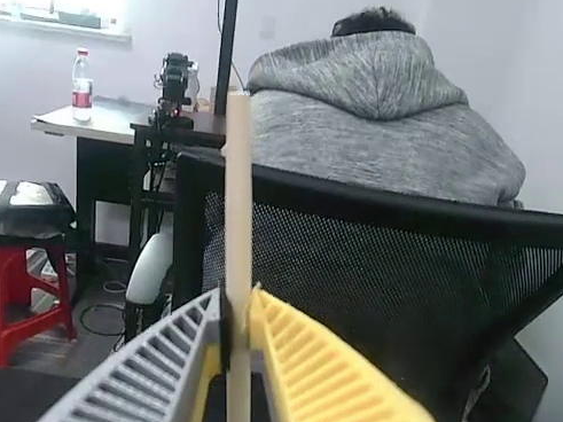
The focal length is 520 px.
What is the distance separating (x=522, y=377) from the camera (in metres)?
1.292

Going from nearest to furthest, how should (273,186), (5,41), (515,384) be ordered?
1. (273,186)
2. (515,384)
3. (5,41)

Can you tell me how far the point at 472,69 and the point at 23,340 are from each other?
5.326 feet

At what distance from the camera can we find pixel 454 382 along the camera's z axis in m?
0.713

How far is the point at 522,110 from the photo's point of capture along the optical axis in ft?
4.746

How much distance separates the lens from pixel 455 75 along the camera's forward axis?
1.815 metres

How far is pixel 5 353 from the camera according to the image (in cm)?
146.0

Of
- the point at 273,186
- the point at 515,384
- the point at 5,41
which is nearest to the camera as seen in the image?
the point at 273,186

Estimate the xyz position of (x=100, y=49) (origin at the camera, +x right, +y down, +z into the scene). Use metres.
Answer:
(-0.674, -0.599, 1.911)

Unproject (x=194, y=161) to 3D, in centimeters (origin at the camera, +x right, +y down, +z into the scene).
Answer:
(-7.8, -4.5, 46.1)

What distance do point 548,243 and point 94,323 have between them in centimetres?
155.5

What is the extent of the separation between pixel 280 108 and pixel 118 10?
1.397 m

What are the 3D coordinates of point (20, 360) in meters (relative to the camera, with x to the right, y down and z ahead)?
(-0.770, 0.440, 1.510)

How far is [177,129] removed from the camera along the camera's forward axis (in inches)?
47.09

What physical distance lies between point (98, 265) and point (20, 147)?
556 mm

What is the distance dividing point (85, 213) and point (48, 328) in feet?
1.625

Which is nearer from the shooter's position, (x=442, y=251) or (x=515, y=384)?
(x=442, y=251)

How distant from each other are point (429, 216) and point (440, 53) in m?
1.630

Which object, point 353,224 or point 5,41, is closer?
point 353,224

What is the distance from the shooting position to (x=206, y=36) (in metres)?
1.903

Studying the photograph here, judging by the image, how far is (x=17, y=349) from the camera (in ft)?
5.112

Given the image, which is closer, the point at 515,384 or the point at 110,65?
the point at 515,384

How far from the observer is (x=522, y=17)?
58.83 inches
